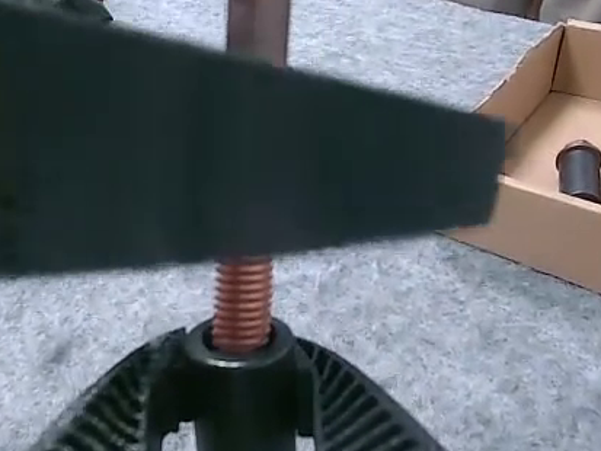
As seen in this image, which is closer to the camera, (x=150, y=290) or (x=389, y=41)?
(x=150, y=290)

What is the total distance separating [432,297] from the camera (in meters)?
0.275

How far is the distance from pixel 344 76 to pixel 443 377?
0.232m

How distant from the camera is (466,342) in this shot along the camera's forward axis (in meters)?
0.256

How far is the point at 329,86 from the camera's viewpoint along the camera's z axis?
9.9 centimetres

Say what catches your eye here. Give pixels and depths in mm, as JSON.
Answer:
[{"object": "sleeve", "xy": [245, 435], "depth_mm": 119}]

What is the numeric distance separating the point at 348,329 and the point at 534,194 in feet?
0.298

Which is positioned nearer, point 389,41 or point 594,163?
point 594,163

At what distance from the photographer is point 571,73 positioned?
1.228 ft

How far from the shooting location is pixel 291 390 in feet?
0.393

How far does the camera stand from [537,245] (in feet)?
0.905

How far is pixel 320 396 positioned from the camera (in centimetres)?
11.0

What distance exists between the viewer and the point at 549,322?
0.852 ft

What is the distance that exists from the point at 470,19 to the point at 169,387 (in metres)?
0.408

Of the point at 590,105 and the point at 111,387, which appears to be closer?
the point at 111,387

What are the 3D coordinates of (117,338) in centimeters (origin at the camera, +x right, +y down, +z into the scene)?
(-7.8, 4.8, 28.0)

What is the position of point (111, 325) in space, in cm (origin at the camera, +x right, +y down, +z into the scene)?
(-8.3, 4.4, 28.6)
